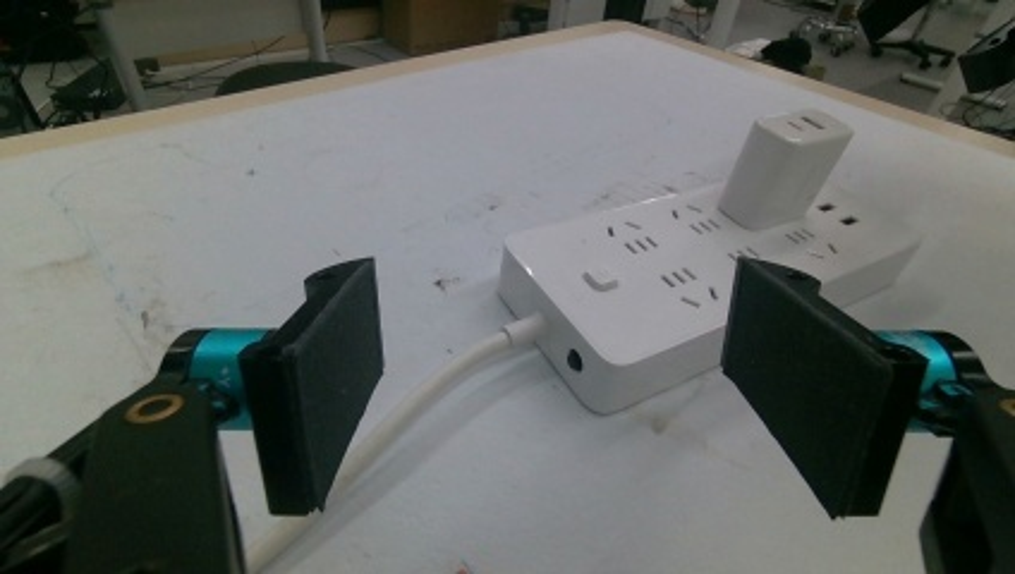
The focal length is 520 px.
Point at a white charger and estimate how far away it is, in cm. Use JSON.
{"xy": [798, 139], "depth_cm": 23.1}
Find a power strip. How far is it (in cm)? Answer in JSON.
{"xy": [621, 271], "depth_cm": 22.5}
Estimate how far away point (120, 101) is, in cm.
175.6
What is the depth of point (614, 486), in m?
0.180
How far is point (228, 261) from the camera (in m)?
0.252
